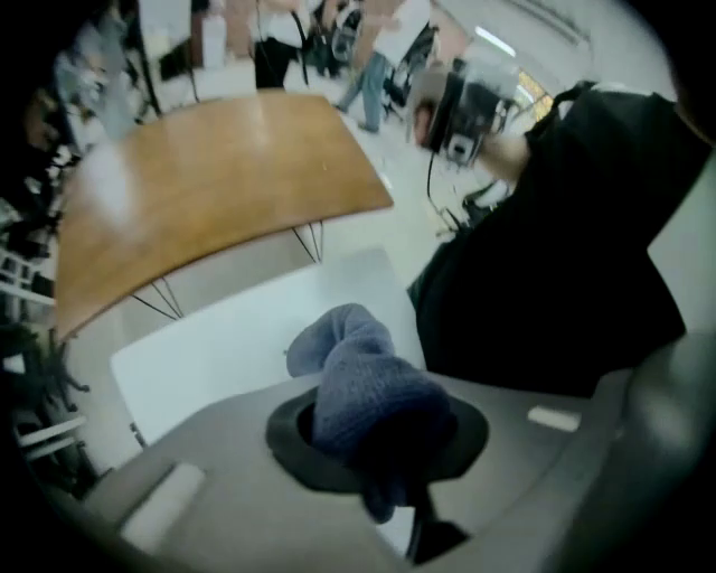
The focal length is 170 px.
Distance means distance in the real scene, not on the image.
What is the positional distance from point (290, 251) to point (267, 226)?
921 mm

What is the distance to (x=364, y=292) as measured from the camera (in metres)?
0.358

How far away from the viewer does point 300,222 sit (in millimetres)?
347

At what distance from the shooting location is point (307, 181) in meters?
0.372

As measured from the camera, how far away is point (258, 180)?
0.323 meters

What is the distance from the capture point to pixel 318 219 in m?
0.366

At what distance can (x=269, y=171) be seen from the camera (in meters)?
0.336

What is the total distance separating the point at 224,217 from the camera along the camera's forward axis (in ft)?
0.916

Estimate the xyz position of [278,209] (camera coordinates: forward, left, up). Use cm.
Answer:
(33.1, 18.7, 16.6)

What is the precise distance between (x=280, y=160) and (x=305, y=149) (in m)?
0.089

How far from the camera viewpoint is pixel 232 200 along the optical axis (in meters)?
0.291

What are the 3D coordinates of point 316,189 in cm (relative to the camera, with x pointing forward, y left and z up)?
(37.7, 11.6, 23.6)
